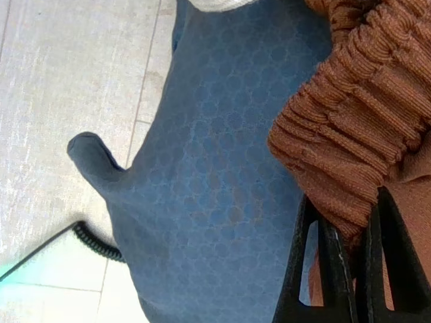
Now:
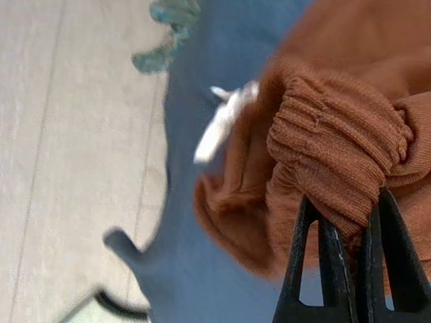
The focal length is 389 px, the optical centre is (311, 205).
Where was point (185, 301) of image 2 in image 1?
[193, 270]
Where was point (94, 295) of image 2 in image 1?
[72, 226]
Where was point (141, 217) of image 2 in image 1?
[136, 134]
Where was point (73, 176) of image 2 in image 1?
[51, 70]
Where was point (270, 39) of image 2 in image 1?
out of view
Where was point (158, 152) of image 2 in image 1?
[164, 54]
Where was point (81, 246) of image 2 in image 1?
[58, 162]
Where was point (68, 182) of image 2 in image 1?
[45, 77]
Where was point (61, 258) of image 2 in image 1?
[32, 175]
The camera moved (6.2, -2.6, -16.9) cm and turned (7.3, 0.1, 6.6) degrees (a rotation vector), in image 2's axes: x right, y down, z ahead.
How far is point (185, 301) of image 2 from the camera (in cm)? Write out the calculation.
Same point in image 1: (193, 270)
Lens distortion: small
Corrected for the turn = (193, 270) rotated by (-7.3, -0.1, -6.6) degrees = (200, 336)
Shift in y = 336 - 301 = 35 px
Pixels from centre = 336 - 205 = 131 px
Depth = (focal length × move down - pixels from centre × move ahead) / shift = (389 × (-2.6) - 131 × (-16.9)) / 35 = (-1011.4 - (-2213.9)) / 35 = 1202.5 / 35 = 34.4 cm
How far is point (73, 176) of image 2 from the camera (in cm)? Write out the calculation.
Same point in image 1: (51, 70)
Lens distortion: small
Corrected for the turn = (51, 70) rotated by (-7.3, -0.1, -6.6) degrees = (47, 153)
Shift in x = 47 - 73 = -26 px
Pixels from centre = 47 - 311 = -264 px
Depth = (focal length × move right - pixels from centre × move ahead) / shift = (389 × 6.2 - (-264) × (-16.9)) / (-26) = (2411.8 - 4461.6) / (-26) = -2049.8 / (-26) = 78.8 cm
